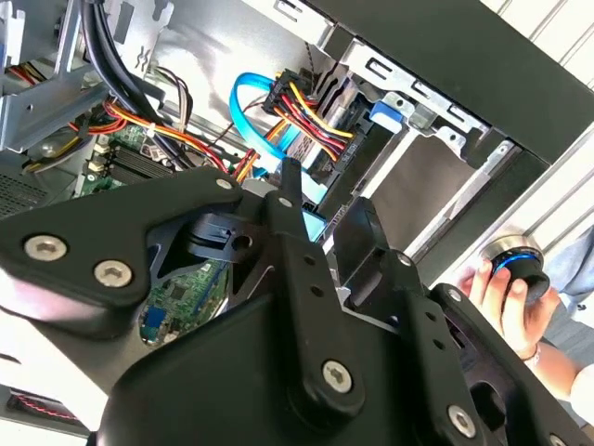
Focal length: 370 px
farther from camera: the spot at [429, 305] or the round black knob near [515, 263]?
round black knob near [515, 263]
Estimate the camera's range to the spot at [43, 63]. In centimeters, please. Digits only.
28.5
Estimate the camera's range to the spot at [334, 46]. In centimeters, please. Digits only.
16.0
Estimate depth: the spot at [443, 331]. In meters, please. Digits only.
0.090
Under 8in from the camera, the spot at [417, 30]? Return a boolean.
true
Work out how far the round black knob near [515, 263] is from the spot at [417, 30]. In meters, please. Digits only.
0.347
